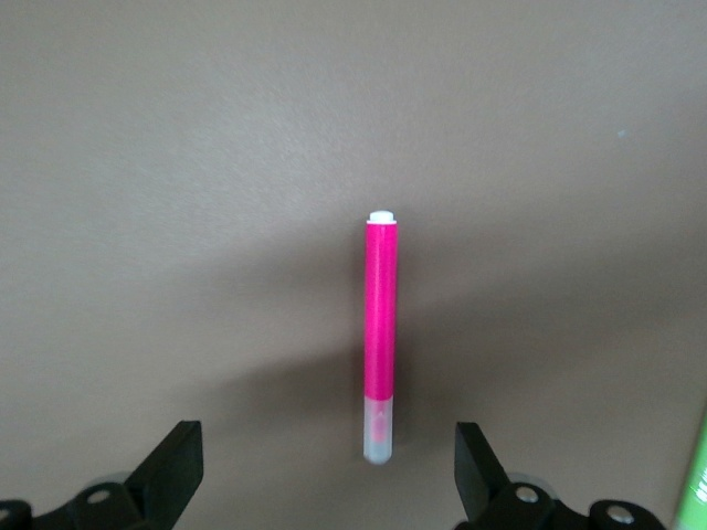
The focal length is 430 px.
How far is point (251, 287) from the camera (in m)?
0.218
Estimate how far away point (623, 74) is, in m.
0.218
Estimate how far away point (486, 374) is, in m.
0.236
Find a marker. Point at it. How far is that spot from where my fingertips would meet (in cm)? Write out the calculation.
Where the fingertips would meet: pixel (330, 431), depth ~ 16.4 cm
Marker: pixel (380, 320), depth ~ 21.5 cm
Forward = object depth - fingertip depth = 21.5 - 16.4 = 5.1 cm
Right of the fingertips ~ 2.2 cm
Down from the fingertips ~ -3.7 cm
Straight-line distance = sqrt(forward**2 + right**2 + down**2) = sqrt(5.1**2 + 2.2**2 + (-3.7)**2) = 6.7 cm
